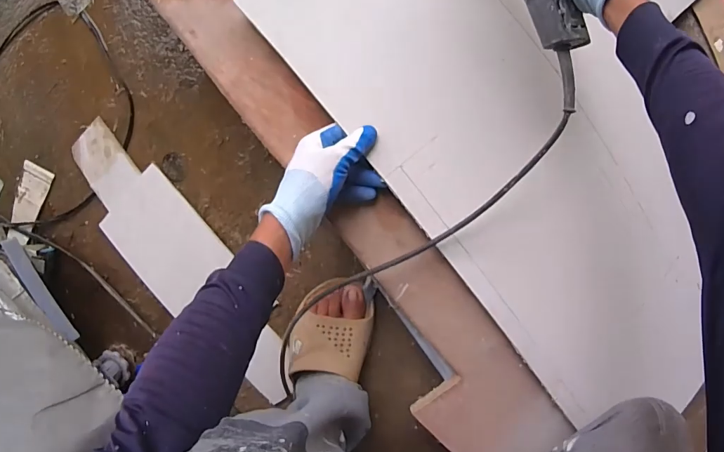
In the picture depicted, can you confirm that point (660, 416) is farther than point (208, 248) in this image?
No

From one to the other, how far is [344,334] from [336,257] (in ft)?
0.367

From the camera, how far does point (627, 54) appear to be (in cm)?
29.5

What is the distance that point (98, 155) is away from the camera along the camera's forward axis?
592 millimetres

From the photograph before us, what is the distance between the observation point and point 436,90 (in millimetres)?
489

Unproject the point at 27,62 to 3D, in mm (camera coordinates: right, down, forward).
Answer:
(-624, -304, 578)

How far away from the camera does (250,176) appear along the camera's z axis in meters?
0.612

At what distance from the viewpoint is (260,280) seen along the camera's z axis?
36.7 cm

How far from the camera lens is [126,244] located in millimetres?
615

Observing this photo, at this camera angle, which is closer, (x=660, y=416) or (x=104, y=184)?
(x=660, y=416)

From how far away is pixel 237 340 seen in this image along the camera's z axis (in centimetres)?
34.1

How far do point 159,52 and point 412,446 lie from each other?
0.759 meters

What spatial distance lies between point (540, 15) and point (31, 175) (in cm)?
81.2

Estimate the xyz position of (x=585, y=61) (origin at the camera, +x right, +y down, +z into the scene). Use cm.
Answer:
(32.3, -24.0, 53.2)

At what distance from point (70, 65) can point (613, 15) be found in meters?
0.784

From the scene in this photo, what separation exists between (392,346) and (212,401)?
1.174 feet

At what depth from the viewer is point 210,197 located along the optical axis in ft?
2.031

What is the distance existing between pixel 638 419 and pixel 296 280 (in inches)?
19.16

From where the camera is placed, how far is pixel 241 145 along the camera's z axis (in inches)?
23.83

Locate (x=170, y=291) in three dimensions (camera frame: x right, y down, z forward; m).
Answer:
(-0.298, 0.101, 0.619)
